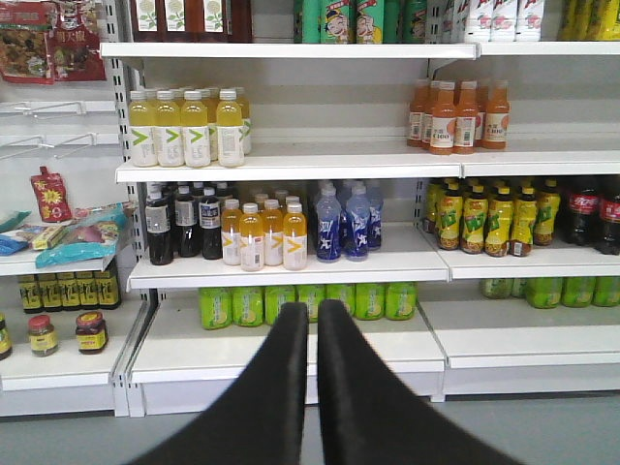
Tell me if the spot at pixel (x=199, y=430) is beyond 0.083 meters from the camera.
Nope.
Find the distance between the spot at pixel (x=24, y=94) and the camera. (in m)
About 1.41 meters.
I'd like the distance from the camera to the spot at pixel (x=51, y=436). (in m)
About 1.33 meters.
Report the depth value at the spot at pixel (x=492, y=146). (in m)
About 1.41 meters.
